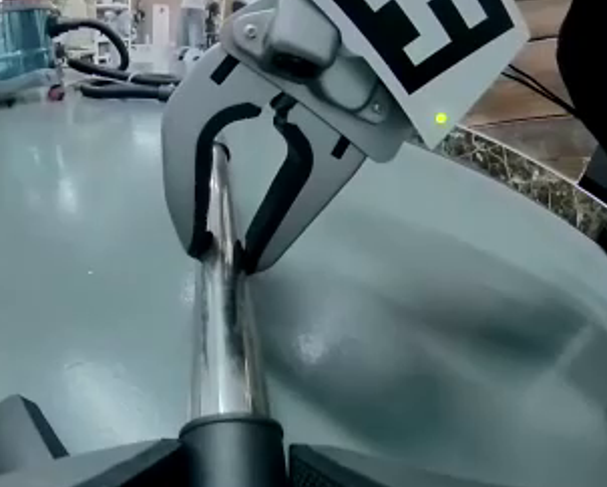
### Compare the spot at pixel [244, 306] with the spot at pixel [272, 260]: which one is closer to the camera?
the spot at pixel [244, 306]

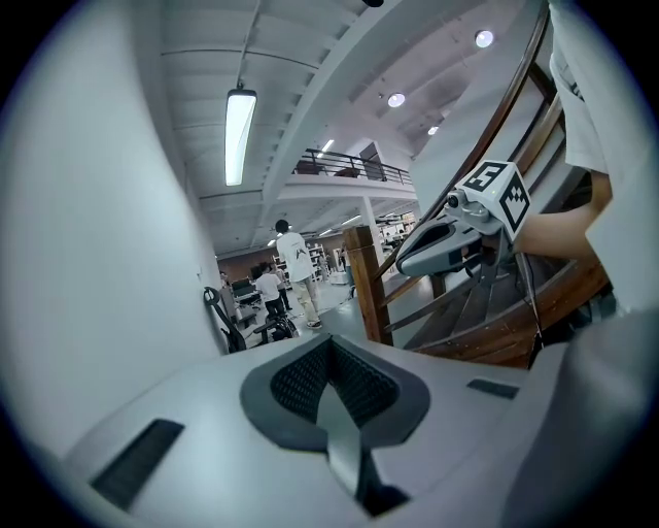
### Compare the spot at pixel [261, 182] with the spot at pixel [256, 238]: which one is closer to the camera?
the spot at pixel [261, 182]

